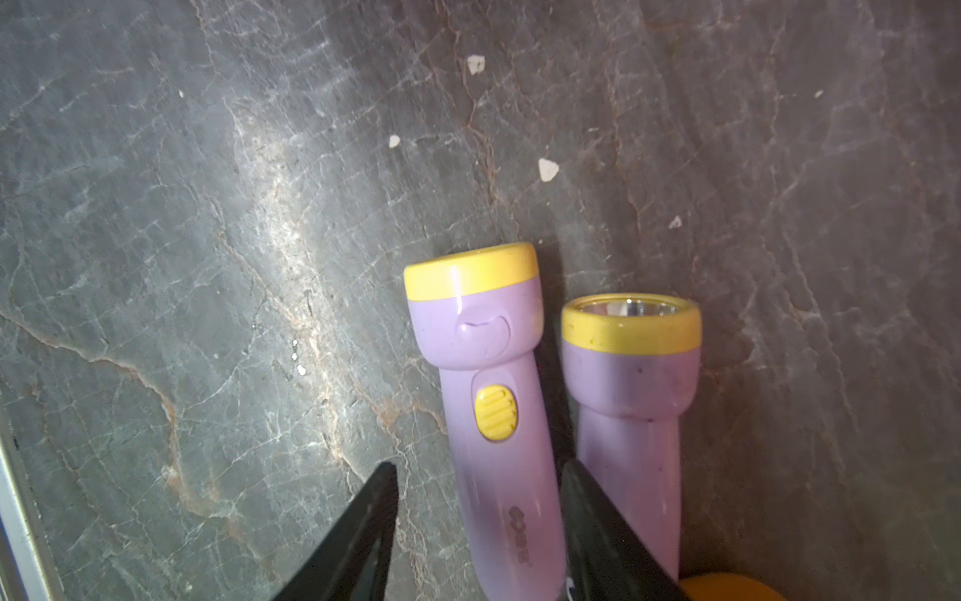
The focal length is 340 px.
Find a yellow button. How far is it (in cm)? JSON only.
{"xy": [488, 396], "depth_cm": 10.5}
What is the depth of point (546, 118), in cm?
13.8
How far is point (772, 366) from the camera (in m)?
0.15
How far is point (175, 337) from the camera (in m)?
0.14
